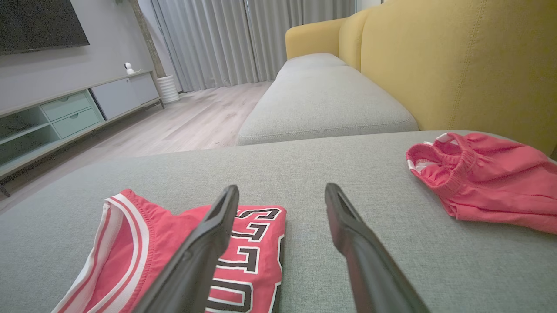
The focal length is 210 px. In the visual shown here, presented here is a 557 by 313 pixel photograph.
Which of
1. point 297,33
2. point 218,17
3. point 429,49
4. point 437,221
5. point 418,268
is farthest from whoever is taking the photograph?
point 218,17

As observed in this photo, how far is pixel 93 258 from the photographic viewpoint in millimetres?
212

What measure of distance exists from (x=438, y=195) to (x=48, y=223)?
0.580m

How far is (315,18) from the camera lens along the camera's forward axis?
10.038 ft

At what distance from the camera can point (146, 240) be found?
22.1 centimetres

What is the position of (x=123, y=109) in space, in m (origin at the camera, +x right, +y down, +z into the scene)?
(-1.658, -0.684, 2.246)

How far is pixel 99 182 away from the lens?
44.0 centimetres

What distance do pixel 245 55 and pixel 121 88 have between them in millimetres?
1940

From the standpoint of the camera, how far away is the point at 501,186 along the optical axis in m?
0.225

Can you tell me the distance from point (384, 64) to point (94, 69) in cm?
289.0

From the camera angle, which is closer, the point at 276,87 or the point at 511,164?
the point at 511,164

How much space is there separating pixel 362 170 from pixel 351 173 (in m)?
0.018

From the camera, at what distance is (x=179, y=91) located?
152.03 inches

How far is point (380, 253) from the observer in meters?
0.068

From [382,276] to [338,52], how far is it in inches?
112.81

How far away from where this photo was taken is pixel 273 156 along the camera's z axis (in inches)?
15.88

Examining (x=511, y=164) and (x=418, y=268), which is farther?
(x=511, y=164)

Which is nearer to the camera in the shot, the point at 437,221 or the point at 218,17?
the point at 437,221

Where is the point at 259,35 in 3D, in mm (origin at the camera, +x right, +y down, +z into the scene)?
(-302, -2122, 3260)

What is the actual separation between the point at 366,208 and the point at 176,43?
4.247 metres

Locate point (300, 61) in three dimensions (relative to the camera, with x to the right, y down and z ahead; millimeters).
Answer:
(205, -1044, 1979)

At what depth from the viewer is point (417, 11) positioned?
2.013 feet

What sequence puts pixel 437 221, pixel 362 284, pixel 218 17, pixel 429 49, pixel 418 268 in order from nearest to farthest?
pixel 362 284, pixel 418 268, pixel 437 221, pixel 429 49, pixel 218 17
